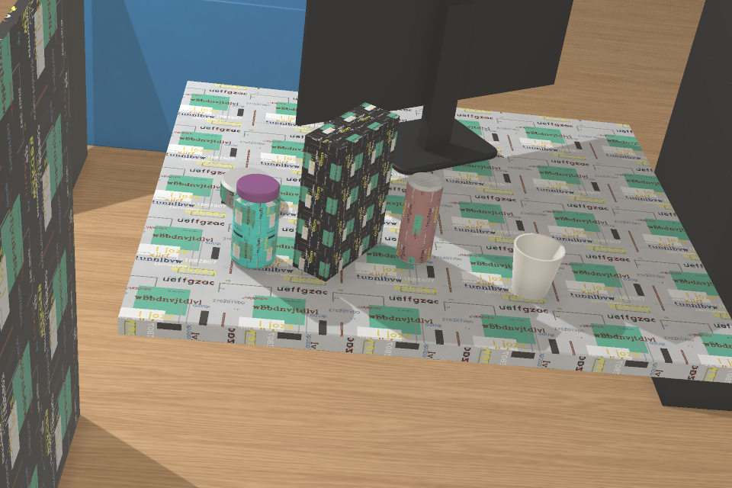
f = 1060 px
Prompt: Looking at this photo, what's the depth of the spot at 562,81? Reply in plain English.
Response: Close to 4.62 metres.

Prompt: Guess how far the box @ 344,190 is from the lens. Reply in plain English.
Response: Roughly 1.46 metres from the viewpoint.

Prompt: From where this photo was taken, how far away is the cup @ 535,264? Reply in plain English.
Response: Around 1.51 metres.

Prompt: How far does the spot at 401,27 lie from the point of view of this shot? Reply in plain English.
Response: Its depth is about 1.76 metres.

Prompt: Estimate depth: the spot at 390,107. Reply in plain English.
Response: That's 1.83 metres.

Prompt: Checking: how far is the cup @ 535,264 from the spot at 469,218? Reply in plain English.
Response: I'd say 0.24 metres.

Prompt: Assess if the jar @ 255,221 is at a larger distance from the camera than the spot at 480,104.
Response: nope

